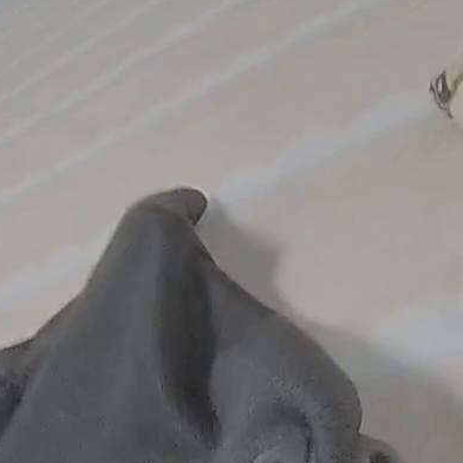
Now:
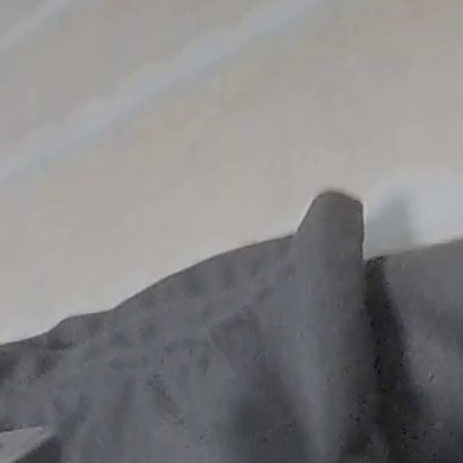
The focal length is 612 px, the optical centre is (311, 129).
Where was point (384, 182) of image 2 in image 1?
out of view
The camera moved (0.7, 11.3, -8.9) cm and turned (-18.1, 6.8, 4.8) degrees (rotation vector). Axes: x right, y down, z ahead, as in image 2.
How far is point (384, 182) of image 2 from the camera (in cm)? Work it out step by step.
In image 1: out of view, so can't triangulate
Depth ≈ 14.9 cm
